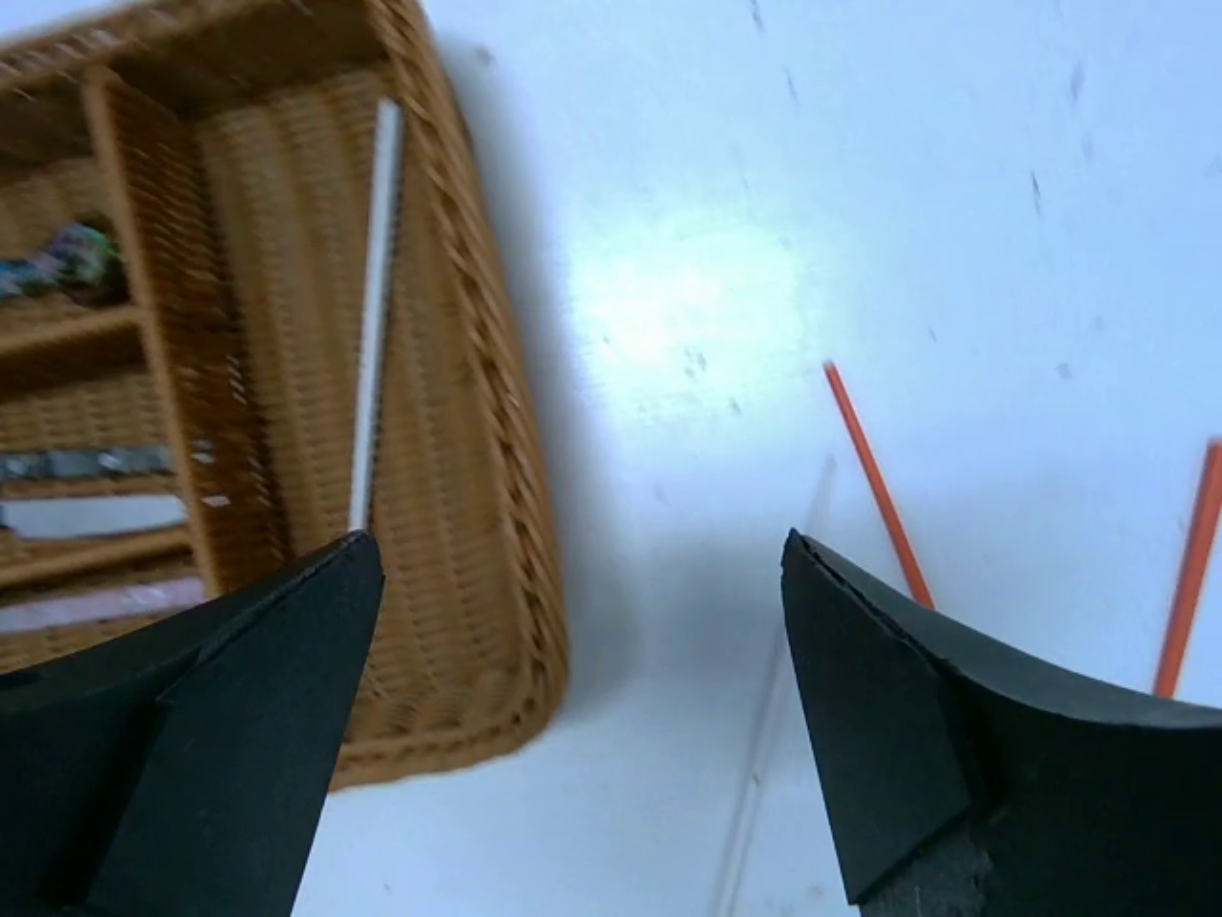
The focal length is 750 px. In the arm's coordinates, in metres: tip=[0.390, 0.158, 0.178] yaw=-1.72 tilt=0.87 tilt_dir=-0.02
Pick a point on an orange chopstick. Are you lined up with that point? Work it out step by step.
Orange chopstick: pixel (833, 373)
Where the gripper would land if it went straight down: (655, 499)
Error right in the image ≈ 0.070 m
Error up in the image ≈ 0.052 m
Image right, in the arm's axes = (cos(yaw), sin(yaw)) = (cos(-1.72), sin(-1.72)) = (-0.149, -0.989)
Image up, in the arm's axes = (-sin(yaw), cos(yaw)) = (0.989, -0.149)
Move = error right × image right + error up × image up = 0.070 × (-0.149, -0.989) + 0.052 × (0.989, -0.149) = (0.041, -0.077) m
Target = tip + move = (0.390, 0.158) + (0.041, -0.077) = (0.431, 0.081) m
Distance to move = √(0.041² + (-0.077)²) = 0.087 m
Lined up (within 0.02 m)? 0.087 ≥ 0.02, so no
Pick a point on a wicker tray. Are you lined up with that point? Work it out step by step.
Wicker tray: pixel (210, 123)
Where the gripper would land if it went straight down: (655, 499)
Error right in the image ≈ -0.191 m
Error up in the image ≈ 0.157 m
Image right, in the arm's axes = (cos(yaw), sin(yaw)) = (cos(-1.72), sin(-1.72)) = (-0.149, -0.989)
Image up, in the arm's axes = (-sin(yaw), cos(yaw)) = (0.989, -0.149)
Move = error right × image right + error up × image up = -0.191 × (-0.149, -0.989) + 0.157 × (0.989, -0.149) = (0.184, 0.166) m
Target = tip + move = (0.390, 0.158) + (0.184, 0.166) = (0.574, 0.324) m
Distance to move = √(0.184² + 0.166²) = 0.248 m
Lined up (within 0.02 m)? 0.248 ≥ 0.02, so no
